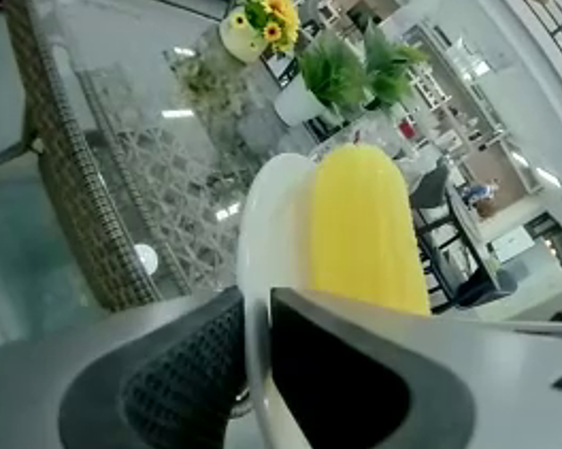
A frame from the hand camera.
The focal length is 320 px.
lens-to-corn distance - 14.4 cm.
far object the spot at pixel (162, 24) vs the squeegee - No squeegee visible.
